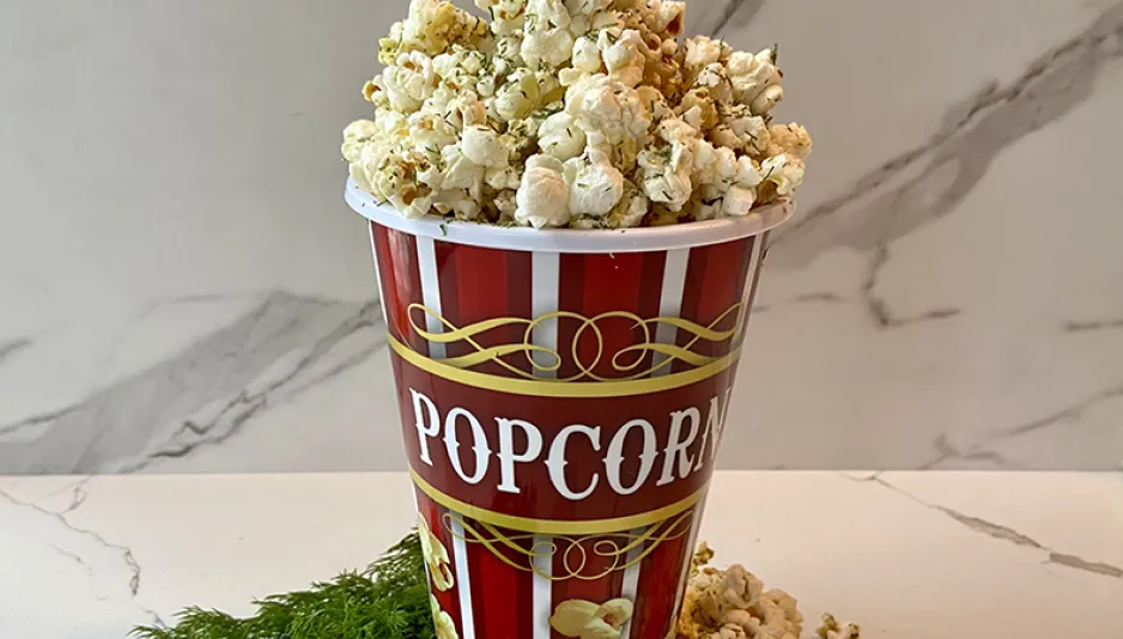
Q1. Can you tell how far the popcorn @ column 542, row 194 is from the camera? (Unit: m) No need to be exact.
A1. 0.46

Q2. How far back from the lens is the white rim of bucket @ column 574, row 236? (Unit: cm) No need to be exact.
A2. 47

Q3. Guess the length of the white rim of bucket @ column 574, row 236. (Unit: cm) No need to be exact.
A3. 15

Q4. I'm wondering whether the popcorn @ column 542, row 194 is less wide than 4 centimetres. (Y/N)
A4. Y

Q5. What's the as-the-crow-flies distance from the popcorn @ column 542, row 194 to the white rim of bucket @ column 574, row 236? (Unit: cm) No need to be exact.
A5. 2

